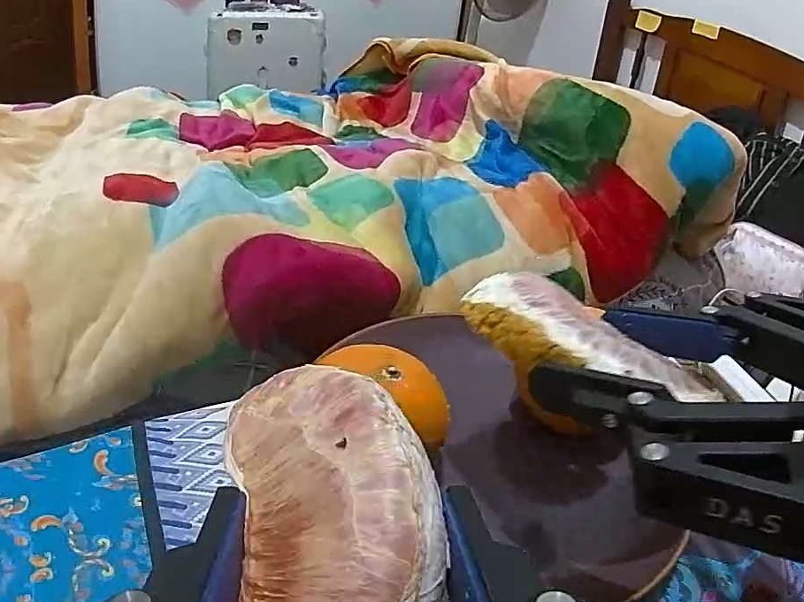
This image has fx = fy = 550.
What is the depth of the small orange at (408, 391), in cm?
23.1
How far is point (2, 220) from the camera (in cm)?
44.3
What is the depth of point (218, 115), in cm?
84.9
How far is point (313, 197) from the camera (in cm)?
55.2
